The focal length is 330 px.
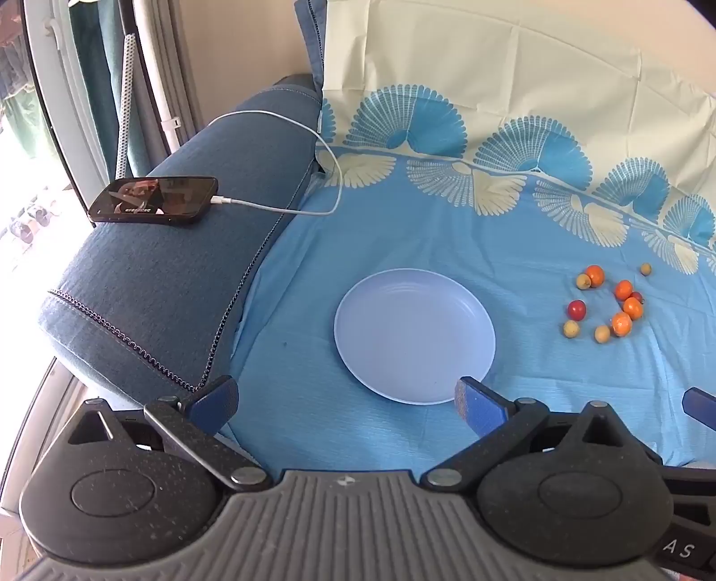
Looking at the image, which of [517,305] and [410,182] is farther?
[410,182]

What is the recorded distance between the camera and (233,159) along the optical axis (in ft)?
1.381

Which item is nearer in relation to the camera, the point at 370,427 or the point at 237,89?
the point at 370,427

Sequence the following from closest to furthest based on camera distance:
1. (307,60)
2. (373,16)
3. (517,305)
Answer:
(517,305), (373,16), (307,60)

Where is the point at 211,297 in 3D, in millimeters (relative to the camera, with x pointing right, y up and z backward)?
(-153, 1, -351)

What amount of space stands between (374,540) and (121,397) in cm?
30.4

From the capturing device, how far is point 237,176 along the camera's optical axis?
1.340 ft

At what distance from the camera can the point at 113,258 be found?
0.900 ft

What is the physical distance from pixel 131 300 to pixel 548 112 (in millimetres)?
791

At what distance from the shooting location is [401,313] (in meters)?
0.428

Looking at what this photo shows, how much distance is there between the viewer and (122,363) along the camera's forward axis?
23.6 cm

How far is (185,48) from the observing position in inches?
27.72

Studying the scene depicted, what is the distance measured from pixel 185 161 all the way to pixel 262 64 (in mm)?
600

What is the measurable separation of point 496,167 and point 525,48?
289mm

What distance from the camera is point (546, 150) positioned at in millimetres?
585

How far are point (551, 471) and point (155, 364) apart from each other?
30.3 centimetres

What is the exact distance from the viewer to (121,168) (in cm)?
58.2

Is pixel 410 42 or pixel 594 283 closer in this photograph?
pixel 594 283

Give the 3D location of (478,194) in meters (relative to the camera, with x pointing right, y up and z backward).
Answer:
(0.256, 0.207, -0.602)

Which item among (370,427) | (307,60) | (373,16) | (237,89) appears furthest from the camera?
(237,89)

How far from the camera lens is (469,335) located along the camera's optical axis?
40.3 cm

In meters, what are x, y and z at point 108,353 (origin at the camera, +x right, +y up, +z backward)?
(-0.207, -0.047, -0.230)

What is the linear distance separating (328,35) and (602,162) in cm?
65.6
